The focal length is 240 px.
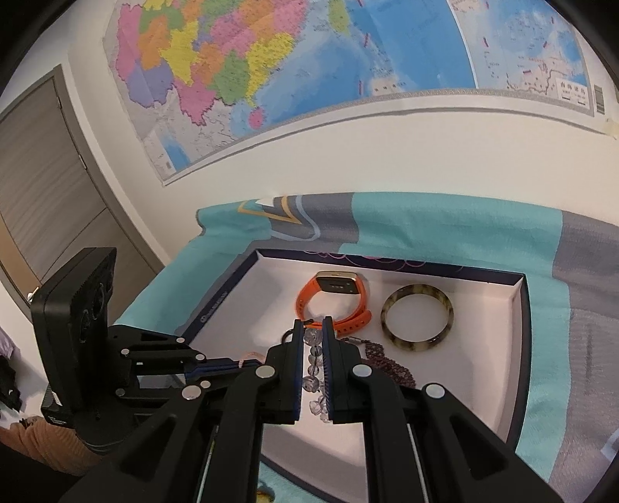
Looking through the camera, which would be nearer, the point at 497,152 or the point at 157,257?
the point at 497,152

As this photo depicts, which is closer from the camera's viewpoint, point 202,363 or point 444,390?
point 444,390

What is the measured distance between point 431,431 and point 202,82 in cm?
46.0

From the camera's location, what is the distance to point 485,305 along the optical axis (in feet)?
0.516

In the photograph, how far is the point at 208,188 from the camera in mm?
479

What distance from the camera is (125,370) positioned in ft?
0.380

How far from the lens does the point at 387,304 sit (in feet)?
0.636

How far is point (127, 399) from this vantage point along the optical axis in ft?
0.311

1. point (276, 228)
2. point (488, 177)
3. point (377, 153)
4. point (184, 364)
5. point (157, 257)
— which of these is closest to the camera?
point (184, 364)

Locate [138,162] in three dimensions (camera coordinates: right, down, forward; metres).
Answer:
(-0.614, -0.374, 0.616)

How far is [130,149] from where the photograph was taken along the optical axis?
1.924 ft

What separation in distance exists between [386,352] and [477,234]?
0.519ft

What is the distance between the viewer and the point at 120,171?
0.815 meters

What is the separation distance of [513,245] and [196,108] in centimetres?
50.7

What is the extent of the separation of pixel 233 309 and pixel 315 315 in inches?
4.07

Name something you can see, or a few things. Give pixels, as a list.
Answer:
- door (42, 185)
- clear crystal bead bracelet (313, 360)

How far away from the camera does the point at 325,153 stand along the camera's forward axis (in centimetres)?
27.2

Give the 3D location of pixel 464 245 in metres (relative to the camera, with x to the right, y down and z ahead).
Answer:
(0.168, -0.023, 0.218)
